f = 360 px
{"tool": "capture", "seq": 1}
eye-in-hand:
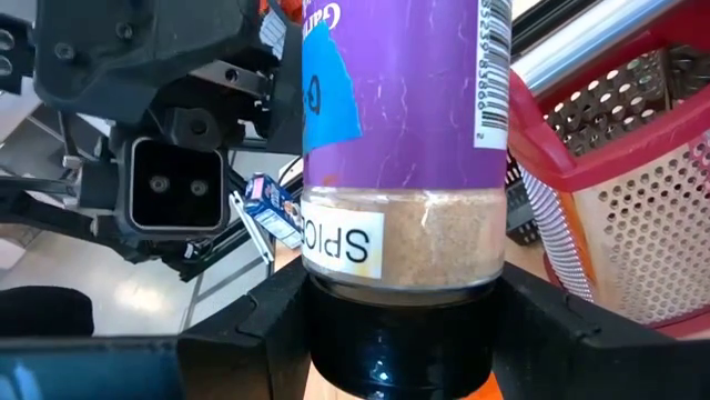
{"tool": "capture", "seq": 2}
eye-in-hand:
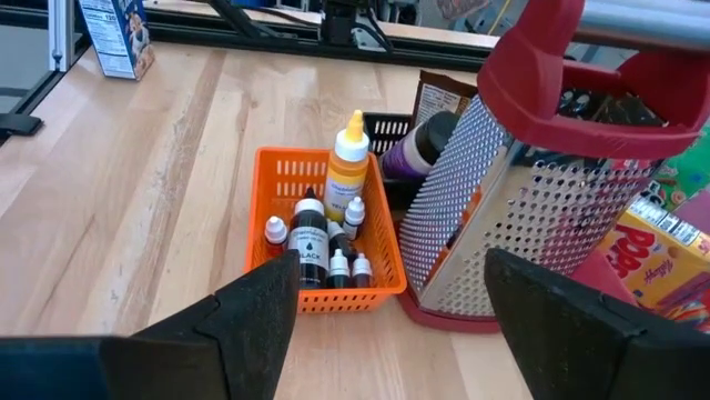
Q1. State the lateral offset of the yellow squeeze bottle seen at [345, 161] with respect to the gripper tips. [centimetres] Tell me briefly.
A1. Approximately 2 cm to the left.

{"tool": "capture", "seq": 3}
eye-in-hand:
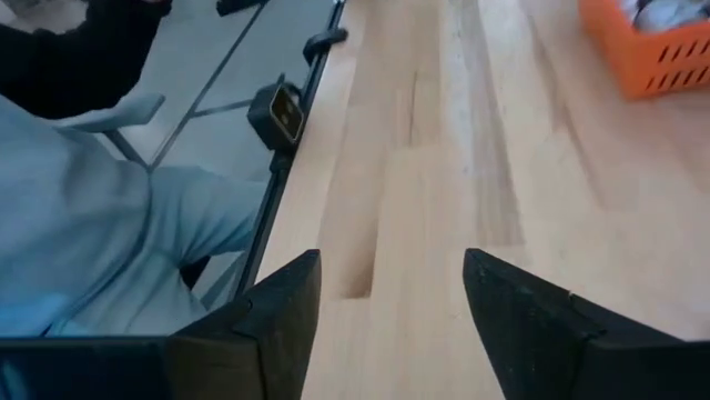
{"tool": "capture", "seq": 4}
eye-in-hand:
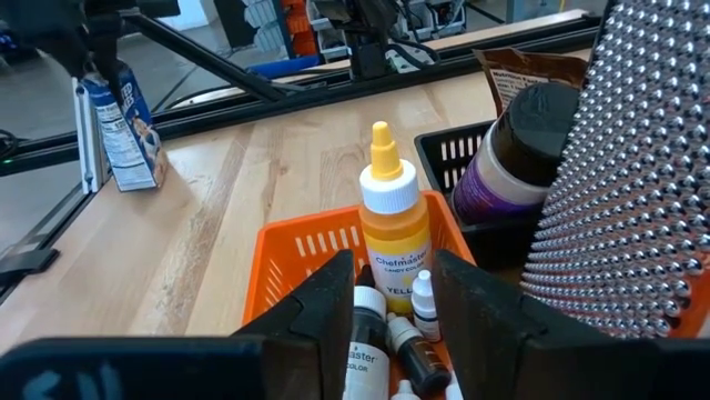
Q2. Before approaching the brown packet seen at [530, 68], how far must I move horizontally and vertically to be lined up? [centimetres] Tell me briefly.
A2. Shift 9 cm to the right and 6 cm up.

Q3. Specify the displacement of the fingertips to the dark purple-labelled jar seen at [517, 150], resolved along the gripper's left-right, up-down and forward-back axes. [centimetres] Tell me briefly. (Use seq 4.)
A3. Estimate: 6 cm to the right, 2 cm up and 6 cm forward.

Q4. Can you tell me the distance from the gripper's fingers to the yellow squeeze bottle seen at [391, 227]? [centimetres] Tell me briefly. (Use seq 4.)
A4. My estimate: 6 cm.

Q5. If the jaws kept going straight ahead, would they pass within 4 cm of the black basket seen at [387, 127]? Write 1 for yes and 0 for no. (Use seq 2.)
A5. 1

